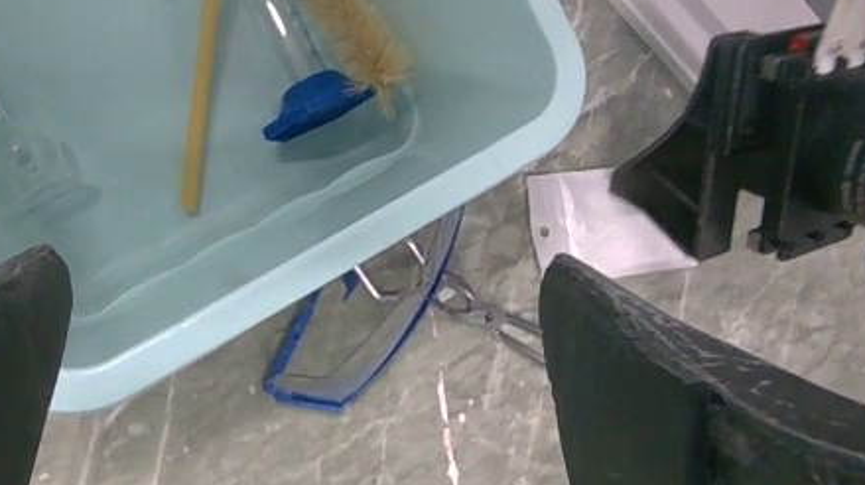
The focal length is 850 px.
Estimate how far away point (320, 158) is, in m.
0.40
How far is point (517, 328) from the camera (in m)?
0.43
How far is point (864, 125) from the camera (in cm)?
32.4
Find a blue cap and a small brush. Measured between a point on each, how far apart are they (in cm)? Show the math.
Blue cap: at (324, 93), depth ≈ 36.2 cm
Small brush: at (353, 24), depth ≈ 35.9 cm
Difference across the image ≈ 3.1 cm
Depth difference = 36.2 - 35.9 = 0.3 cm
Total distance = √(difference across the image² + depth difference²) = √(3.1² + 0.3²) = 3.1 cm
